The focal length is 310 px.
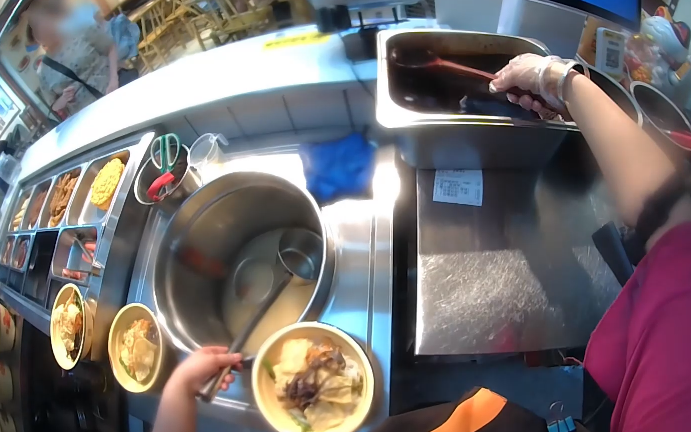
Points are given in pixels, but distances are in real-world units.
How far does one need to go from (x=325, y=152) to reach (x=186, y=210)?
1.222 feet

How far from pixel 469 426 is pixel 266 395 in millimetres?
348

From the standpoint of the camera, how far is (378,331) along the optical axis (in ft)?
1.616

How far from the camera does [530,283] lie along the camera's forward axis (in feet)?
1.224

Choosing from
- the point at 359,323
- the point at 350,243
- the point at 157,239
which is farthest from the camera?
the point at 157,239

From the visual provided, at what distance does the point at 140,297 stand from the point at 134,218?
0.219 m

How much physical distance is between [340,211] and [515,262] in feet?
1.124

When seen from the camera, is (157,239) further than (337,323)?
Yes

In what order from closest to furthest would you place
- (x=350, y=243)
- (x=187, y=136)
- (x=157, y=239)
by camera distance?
1. (x=350, y=243)
2. (x=157, y=239)
3. (x=187, y=136)

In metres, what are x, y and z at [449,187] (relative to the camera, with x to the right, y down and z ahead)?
(0.163, -0.047, 0.463)

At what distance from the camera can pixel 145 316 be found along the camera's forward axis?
1.840ft

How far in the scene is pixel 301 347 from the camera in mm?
442

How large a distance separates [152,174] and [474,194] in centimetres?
73.7

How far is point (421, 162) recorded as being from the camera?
1.588 ft

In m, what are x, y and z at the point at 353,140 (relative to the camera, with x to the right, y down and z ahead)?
(0.016, -0.169, 0.674)

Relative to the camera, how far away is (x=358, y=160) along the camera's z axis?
0.636m

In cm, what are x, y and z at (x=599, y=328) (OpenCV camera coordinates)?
(23.2, 9.8, 19.3)

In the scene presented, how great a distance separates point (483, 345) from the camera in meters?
0.349

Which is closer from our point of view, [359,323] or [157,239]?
[359,323]

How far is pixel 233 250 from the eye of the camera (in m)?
0.846

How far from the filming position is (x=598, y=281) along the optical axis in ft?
1.139

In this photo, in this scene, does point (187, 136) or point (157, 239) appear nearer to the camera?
point (157, 239)

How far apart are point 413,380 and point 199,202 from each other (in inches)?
37.91
